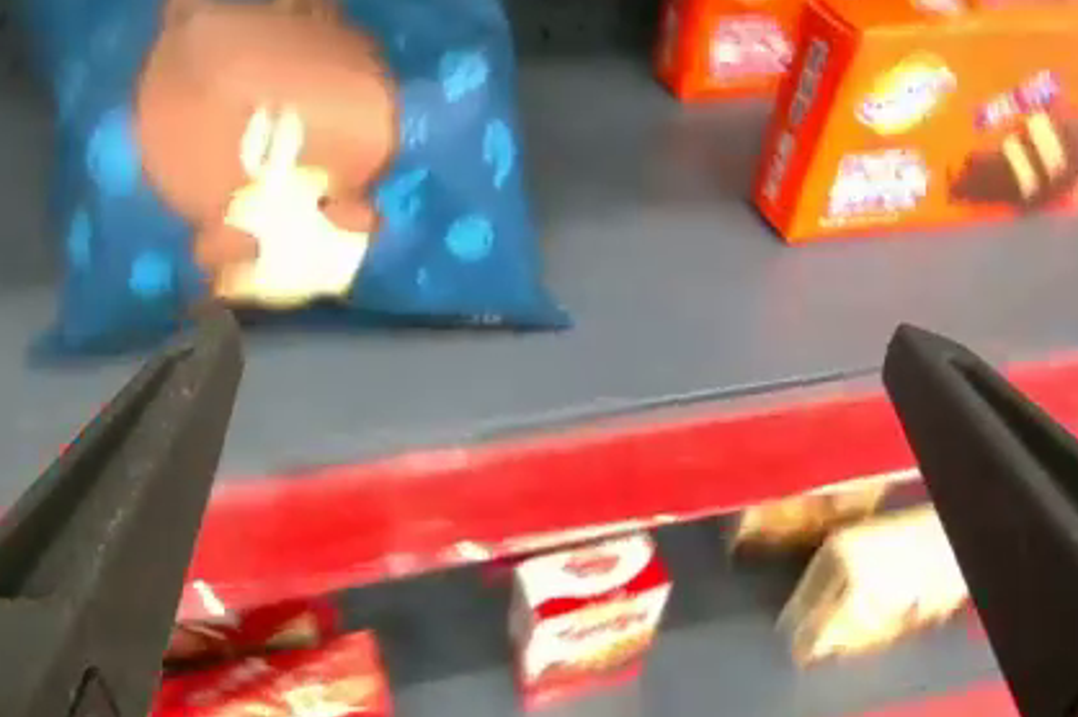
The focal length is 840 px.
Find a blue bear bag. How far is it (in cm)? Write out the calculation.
Location: (274, 39)
Edges: (59, 129), (515, 104)
Apparent span = √((515 - 59)² + (129 - 104)²) = 457 px
Real span ≈ 15.9 cm
Distance = focal length × real span / apparent span = 840 × 15.9 / 457 = 29.2 cm
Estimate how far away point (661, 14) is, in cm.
49.2
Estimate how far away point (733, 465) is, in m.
0.325
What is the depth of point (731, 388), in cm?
32.5
